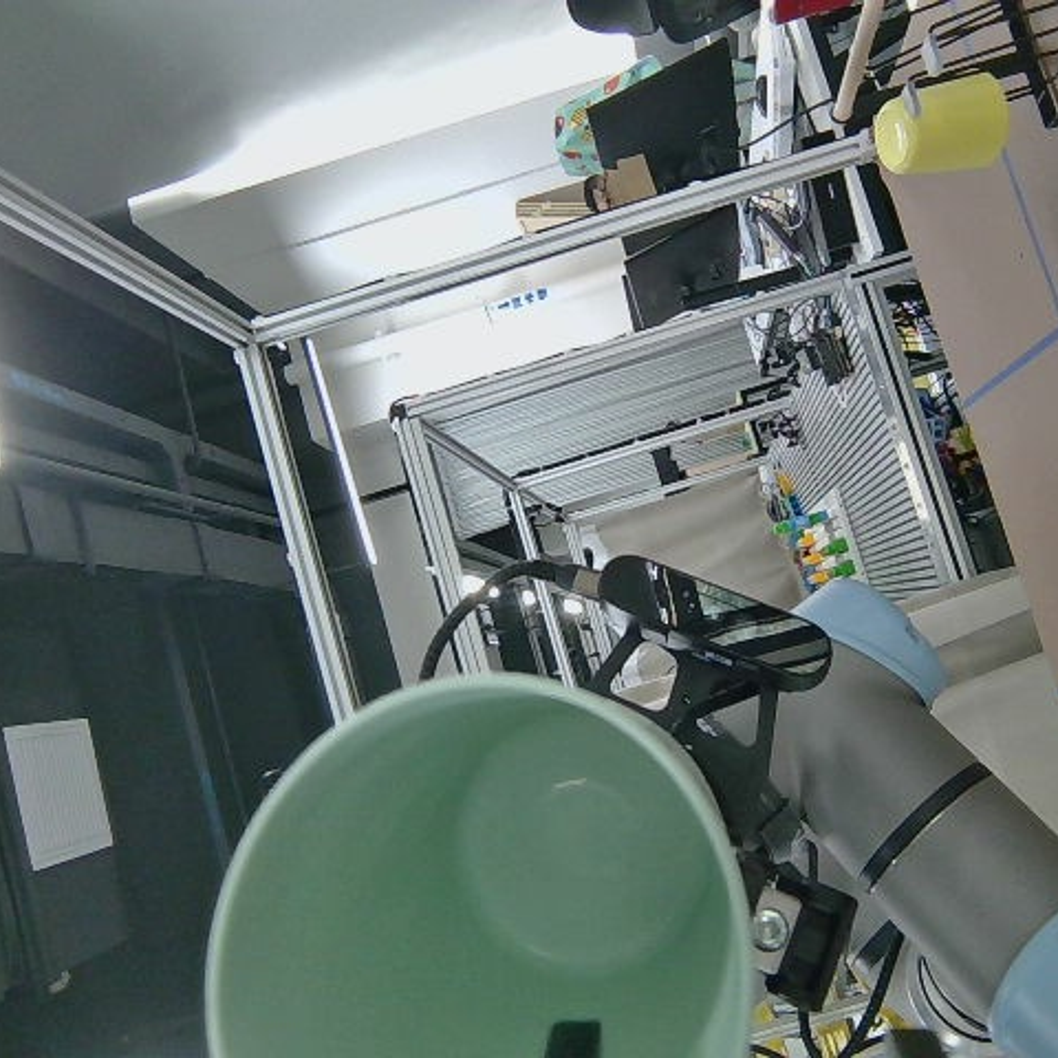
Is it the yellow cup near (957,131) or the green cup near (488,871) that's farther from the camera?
The yellow cup
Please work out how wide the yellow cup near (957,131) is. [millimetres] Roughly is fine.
About 65 mm
